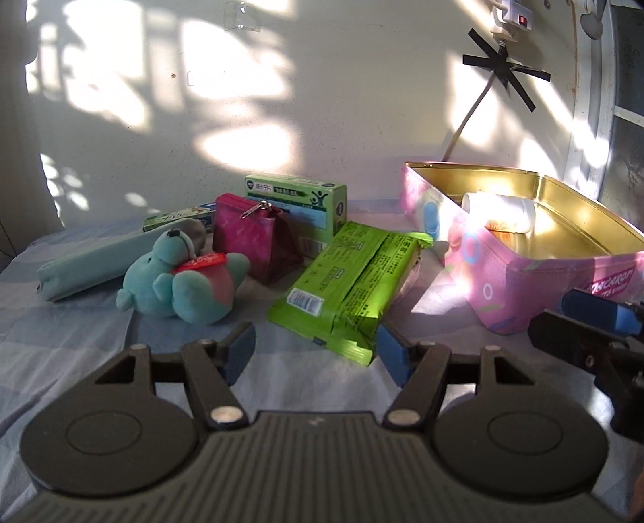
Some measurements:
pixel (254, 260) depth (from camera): 29 centimeters
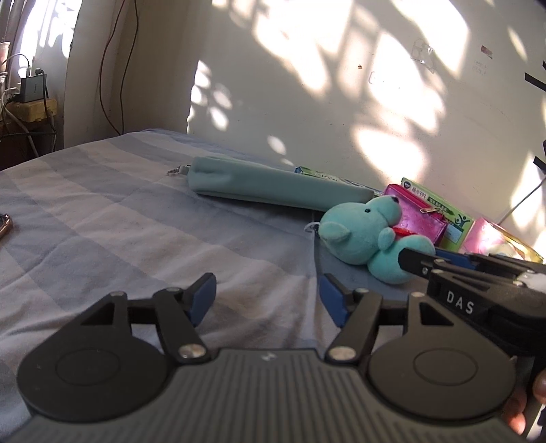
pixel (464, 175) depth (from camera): 39 centimeters
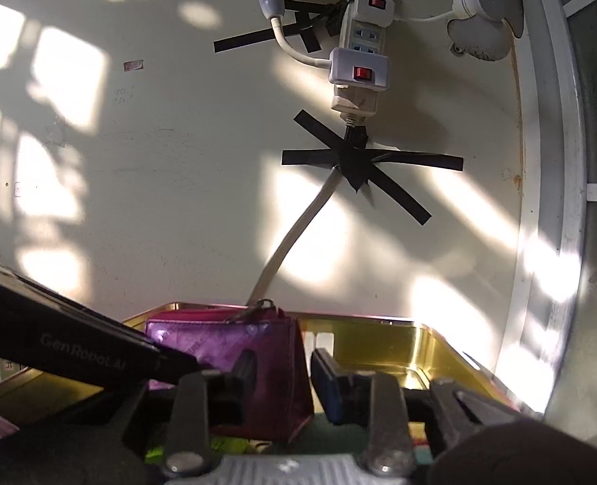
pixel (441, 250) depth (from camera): 44 centimeters
